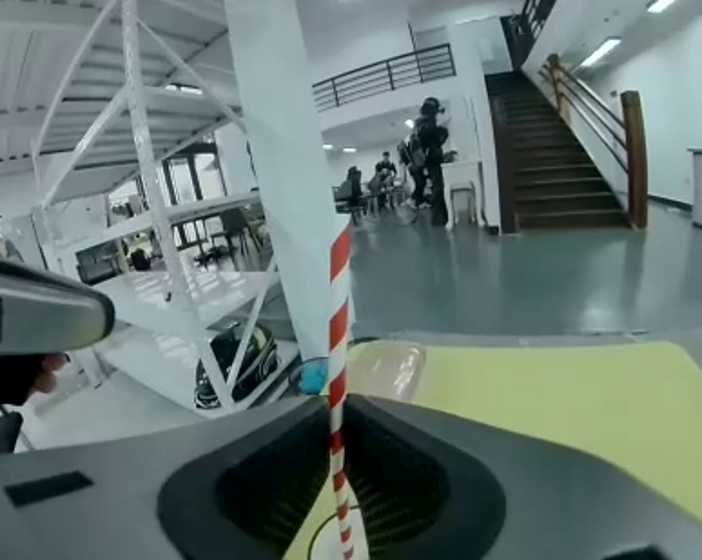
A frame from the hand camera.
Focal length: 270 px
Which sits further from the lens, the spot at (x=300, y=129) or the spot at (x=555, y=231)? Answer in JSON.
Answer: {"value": "spot at (x=555, y=231)"}
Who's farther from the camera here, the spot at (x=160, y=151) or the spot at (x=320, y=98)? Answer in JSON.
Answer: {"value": "spot at (x=320, y=98)"}
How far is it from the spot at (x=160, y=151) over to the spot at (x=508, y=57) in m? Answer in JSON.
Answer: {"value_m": 7.42}
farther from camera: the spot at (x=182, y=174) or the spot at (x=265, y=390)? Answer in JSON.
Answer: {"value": "spot at (x=182, y=174)"}
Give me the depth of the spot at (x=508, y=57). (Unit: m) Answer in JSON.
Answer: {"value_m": 4.83}
